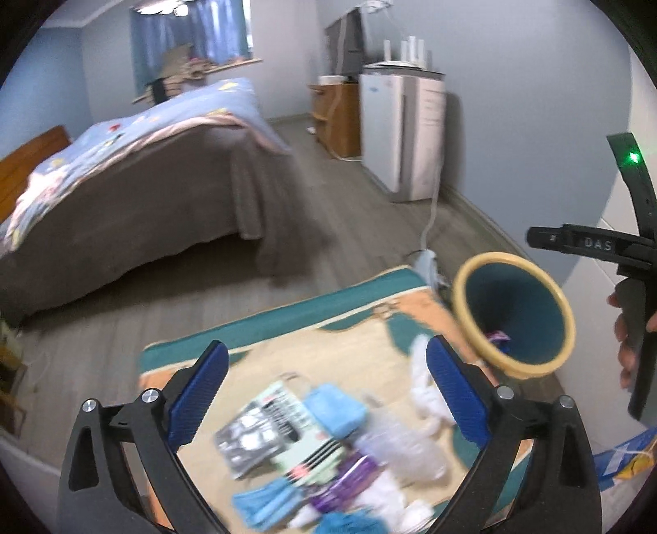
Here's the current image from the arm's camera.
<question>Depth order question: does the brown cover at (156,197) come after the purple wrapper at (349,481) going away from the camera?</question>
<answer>Yes.</answer>
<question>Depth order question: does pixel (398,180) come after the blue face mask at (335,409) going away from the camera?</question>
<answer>Yes.</answer>
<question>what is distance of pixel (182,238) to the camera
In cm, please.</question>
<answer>The depth is 67.2 cm.</answer>
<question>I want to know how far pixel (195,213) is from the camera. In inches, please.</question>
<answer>Its depth is about 25.0 in.</answer>
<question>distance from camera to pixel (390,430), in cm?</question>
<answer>Somewhere near 22.7 cm.</answer>
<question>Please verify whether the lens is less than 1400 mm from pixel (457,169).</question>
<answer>Yes.</answer>
